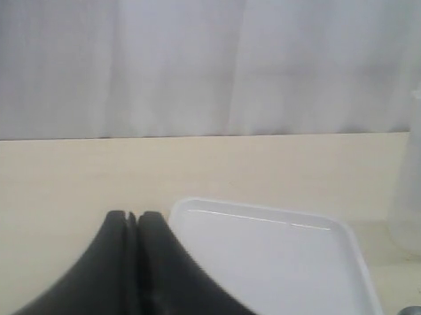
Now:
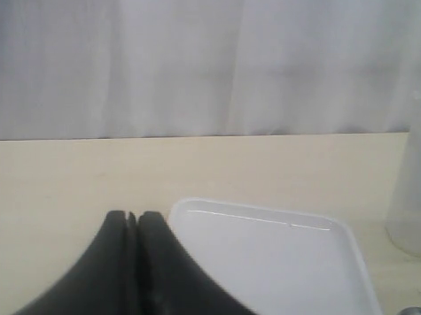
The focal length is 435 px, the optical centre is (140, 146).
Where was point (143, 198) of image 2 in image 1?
[142, 198]
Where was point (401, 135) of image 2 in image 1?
[402, 135]
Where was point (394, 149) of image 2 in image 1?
[395, 149]
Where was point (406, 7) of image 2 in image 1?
[406, 7]
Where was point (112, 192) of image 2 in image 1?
[112, 192]
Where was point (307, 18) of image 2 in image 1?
[307, 17]
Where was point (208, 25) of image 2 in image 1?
[209, 25]
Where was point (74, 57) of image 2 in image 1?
[75, 56]
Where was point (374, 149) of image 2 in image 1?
[375, 149]
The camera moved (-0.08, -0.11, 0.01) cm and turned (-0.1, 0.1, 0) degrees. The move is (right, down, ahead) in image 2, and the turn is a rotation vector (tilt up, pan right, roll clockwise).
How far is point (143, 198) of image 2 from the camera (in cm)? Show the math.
In image 1: (142, 198)
Lens distortion: small
Without the rotation = (142, 198) rotated by (0.1, -0.1, 0) degrees = (141, 197)
Disparity in x = 141 - 143 = -2 px, too small to triangulate
Depth ≈ 55.4 cm
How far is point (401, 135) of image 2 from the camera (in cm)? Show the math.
In image 1: (402, 135)
Lens distortion: small
Without the rotation = (402, 135) rotated by (0.1, -0.1, 0) degrees = (401, 134)
Disparity in y = 134 - 135 = -1 px, too small to triangulate
Depth ≈ 72.0 cm
